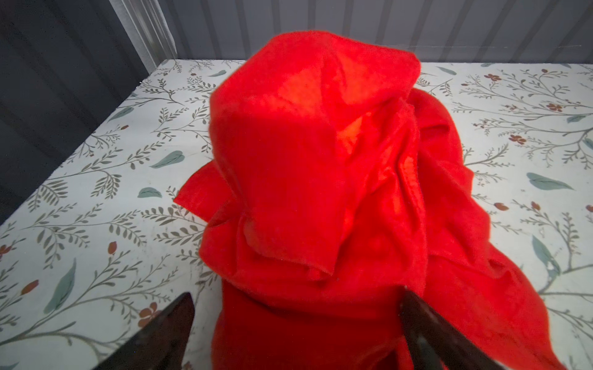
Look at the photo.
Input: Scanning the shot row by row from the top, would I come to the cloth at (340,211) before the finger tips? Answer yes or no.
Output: Yes.
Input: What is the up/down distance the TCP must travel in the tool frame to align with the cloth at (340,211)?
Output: Looks like 0.036 meters up.
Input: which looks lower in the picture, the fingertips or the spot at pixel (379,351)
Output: The spot at pixel (379,351) is lower in the picture.
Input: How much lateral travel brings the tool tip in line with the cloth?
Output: 0.021 meters right.
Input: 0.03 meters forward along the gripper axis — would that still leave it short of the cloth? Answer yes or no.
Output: No.
